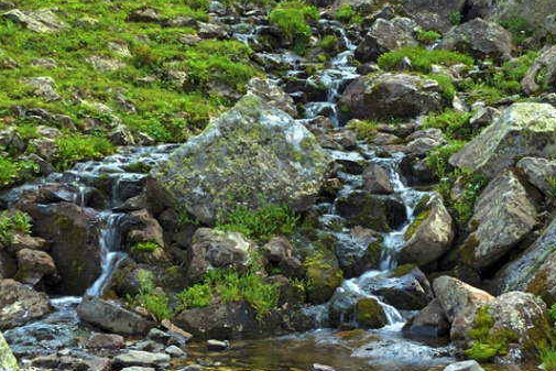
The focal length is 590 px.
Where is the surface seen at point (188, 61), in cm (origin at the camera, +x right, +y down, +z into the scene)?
(-327, -475, 2278)

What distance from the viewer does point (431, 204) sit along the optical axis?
14716 mm

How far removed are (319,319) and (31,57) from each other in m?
14.3

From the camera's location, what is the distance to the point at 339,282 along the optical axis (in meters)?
13.6

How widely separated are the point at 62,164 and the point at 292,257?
6984 millimetres

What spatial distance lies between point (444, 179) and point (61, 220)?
946 centimetres

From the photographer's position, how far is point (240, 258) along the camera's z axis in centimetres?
1342

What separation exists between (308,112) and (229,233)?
29.1 ft

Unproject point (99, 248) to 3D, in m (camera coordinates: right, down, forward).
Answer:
(-3.95, 1.39, 14.08)

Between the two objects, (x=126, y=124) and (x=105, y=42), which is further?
(x=105, y=42)

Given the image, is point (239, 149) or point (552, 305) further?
point (239, 149)

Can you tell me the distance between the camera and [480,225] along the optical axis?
13.6 m

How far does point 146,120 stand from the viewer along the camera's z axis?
1936 centimetres

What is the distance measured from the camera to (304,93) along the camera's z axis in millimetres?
22658

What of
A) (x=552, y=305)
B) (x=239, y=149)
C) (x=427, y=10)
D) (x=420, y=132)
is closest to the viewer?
(x=552, y=305)

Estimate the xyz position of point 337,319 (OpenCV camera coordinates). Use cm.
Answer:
(134, 290, 1294)

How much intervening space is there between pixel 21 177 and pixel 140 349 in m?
6.72

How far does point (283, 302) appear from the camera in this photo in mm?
13114

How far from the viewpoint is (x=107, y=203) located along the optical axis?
15.5 meters

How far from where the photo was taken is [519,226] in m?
12.8

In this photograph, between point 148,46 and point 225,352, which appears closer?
point 225,352

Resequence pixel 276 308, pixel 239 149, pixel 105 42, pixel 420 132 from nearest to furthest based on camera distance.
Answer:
pixel 276 308 < pixel 239 149 < pixel 420 132 < pixel 105 42

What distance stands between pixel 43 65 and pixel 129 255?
9919 millimetres
